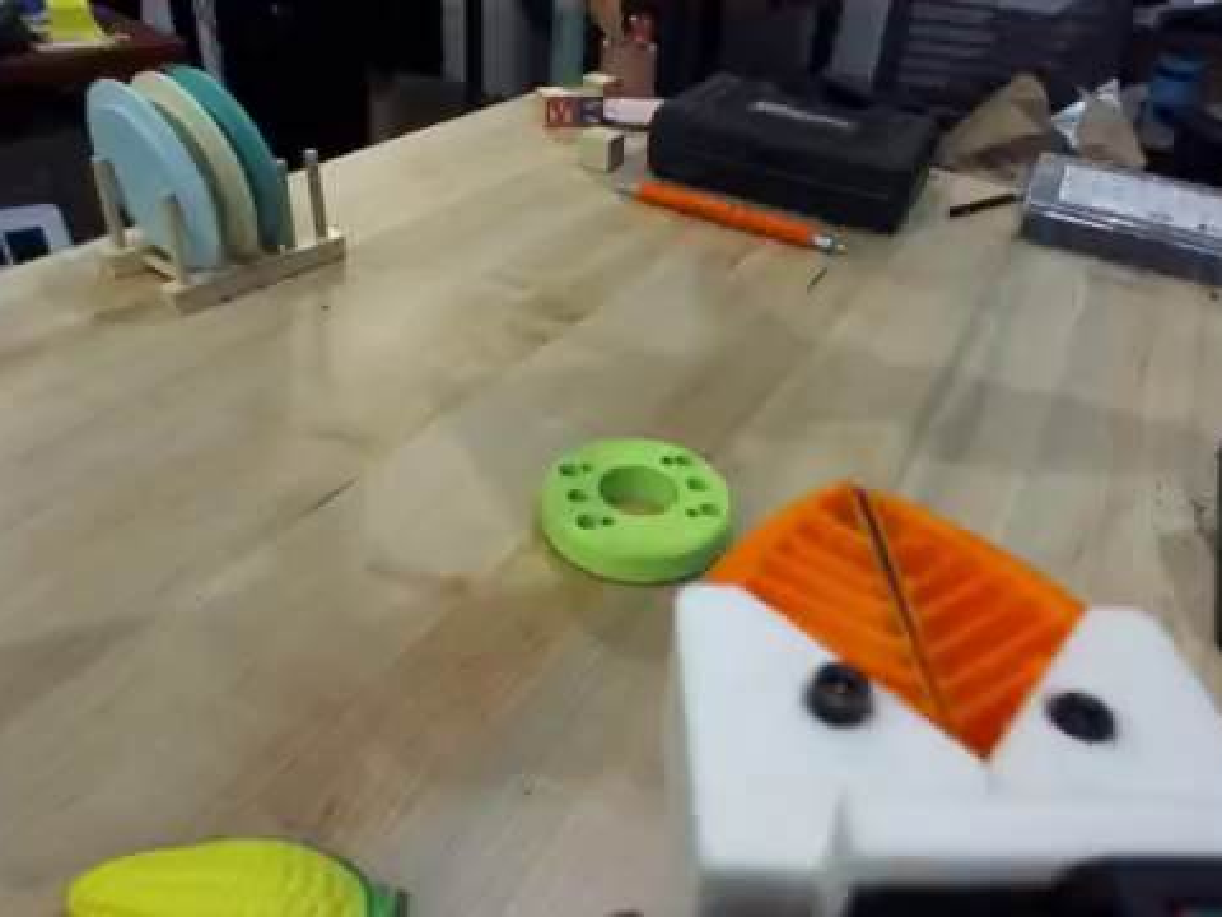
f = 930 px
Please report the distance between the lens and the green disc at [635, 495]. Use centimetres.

45 centimeters

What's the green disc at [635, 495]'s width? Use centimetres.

9 centimeters

